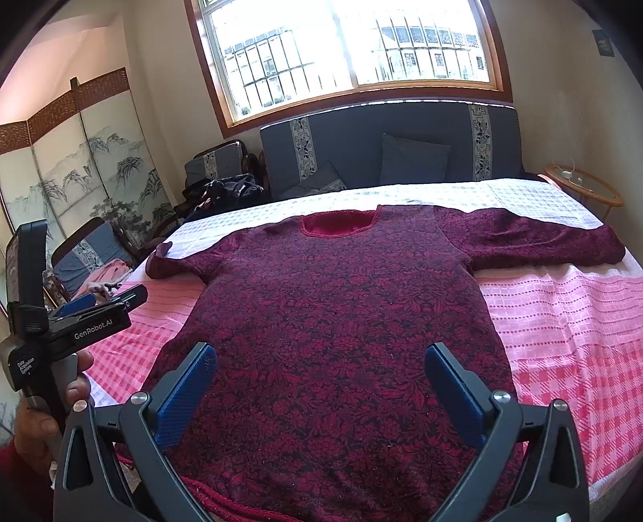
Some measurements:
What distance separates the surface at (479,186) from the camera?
around 51.6 cm
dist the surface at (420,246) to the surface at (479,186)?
around 35.4 cm
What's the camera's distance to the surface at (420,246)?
around 35.9 cm
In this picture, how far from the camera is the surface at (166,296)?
around 44.1 cm
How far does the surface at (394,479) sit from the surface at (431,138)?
around 132.9 cm
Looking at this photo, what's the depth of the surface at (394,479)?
around 12.5 cm
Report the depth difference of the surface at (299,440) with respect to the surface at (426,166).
around -87.2 cm
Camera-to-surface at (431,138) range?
around 102.8 cm
